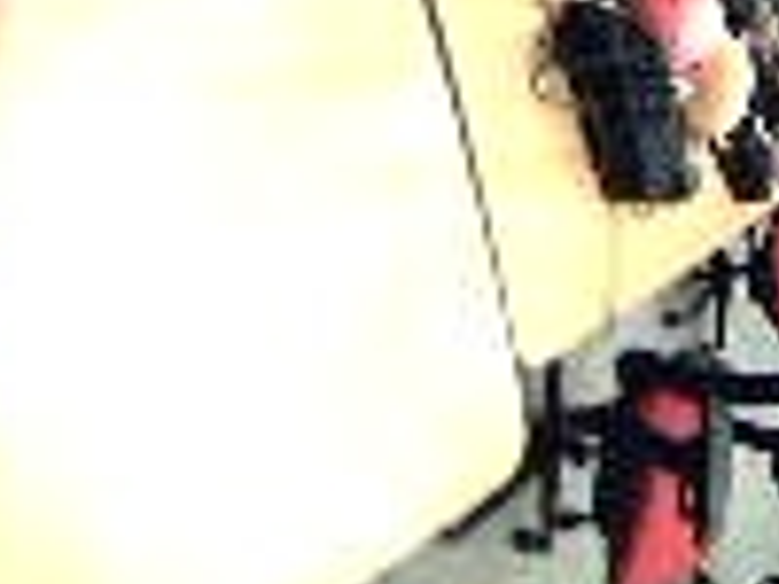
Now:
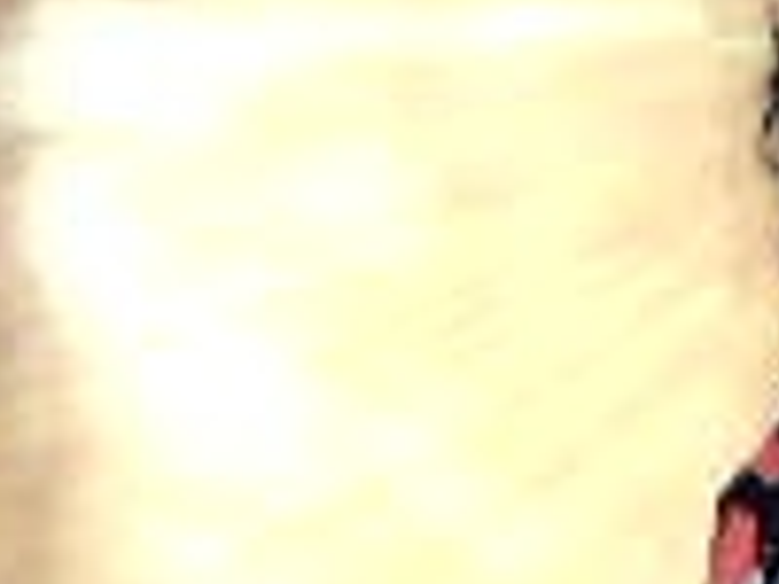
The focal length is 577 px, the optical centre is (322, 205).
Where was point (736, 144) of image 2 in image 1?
[510, 85]
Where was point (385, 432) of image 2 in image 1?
[193, 131]
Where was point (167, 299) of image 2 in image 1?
[90, 48]
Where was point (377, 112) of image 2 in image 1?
out of view
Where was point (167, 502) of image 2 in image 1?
[84, 136]
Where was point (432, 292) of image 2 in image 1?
[216, 71]
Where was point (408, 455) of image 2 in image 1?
[208, 148]
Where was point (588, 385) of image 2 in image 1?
[330, 150]
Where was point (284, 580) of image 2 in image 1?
[140, 198]
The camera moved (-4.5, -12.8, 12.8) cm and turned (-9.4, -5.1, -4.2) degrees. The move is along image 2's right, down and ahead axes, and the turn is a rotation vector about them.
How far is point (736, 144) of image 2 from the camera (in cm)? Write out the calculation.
Same point in image 1: (510, 85)
Lens distortion: too large to triangulate
Depth ≈ 29.4 cm
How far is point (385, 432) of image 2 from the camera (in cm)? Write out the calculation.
Same point in image 1: (193, 131)
Lens distortion: too large to triangulate
Depth ≈ 12.3 cm
